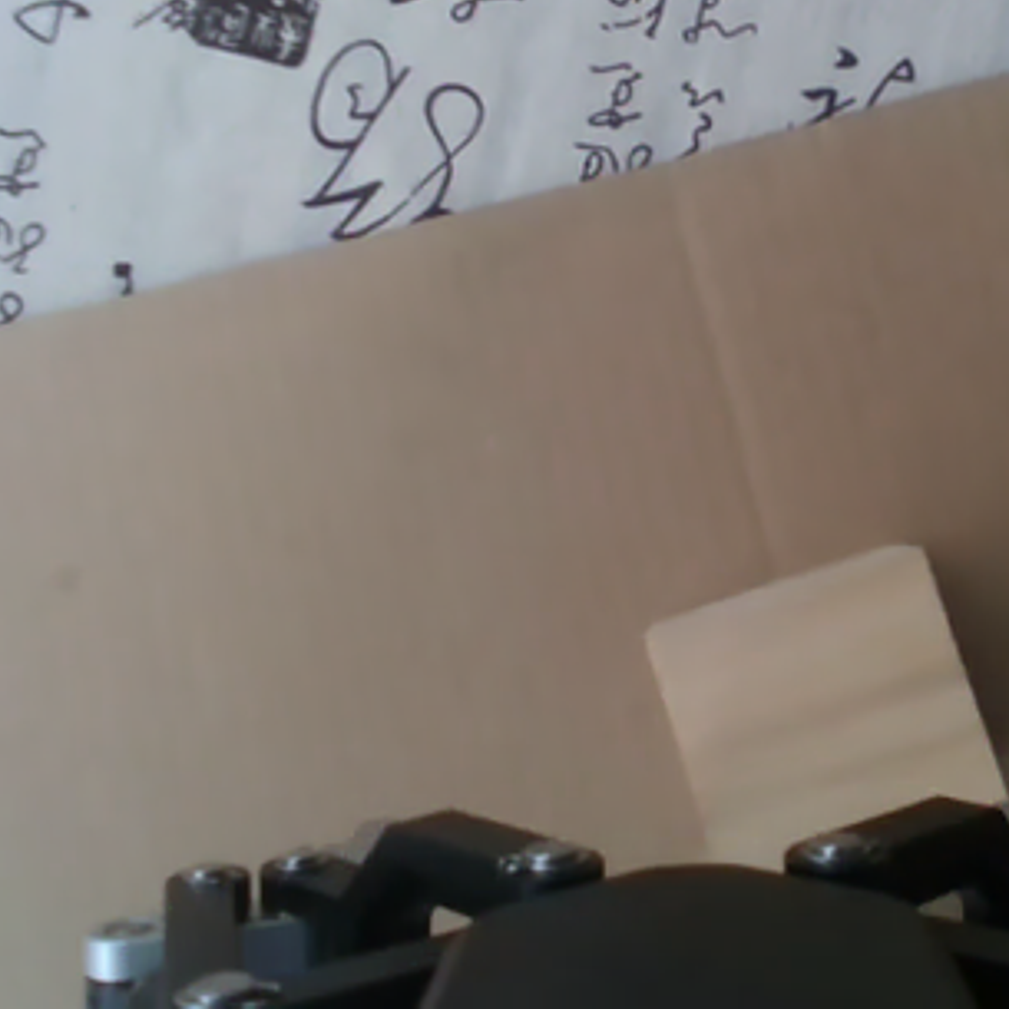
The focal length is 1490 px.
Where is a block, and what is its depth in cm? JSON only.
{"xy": [828, 696], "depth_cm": 31.7}
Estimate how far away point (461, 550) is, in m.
0.366
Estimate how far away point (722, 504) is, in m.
0.366
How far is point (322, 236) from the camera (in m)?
0.378
